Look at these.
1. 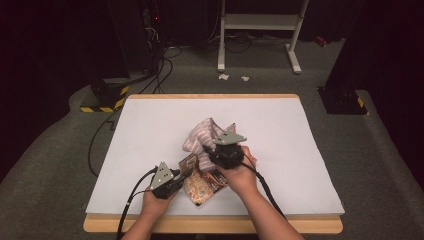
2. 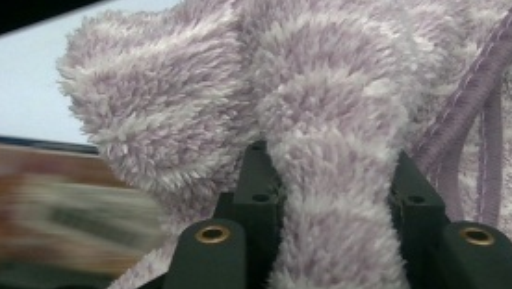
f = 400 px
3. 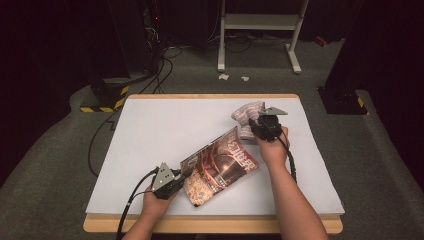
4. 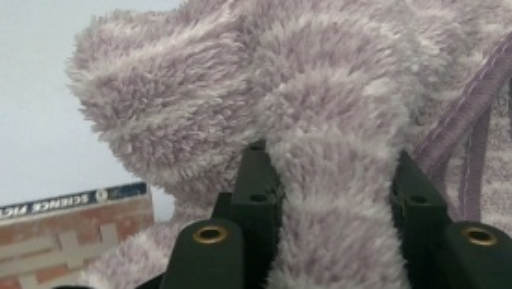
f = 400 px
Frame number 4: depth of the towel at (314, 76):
3 inches
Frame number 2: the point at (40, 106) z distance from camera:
13 inches
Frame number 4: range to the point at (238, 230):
3 inches
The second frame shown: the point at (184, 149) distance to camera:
4 inches
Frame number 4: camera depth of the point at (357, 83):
3 inches
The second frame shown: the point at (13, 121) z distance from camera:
12 inches
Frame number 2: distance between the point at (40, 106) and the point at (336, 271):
12 inches
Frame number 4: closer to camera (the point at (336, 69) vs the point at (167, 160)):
The point at (336, 69)
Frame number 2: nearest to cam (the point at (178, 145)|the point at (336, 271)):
The point at (336, 271)
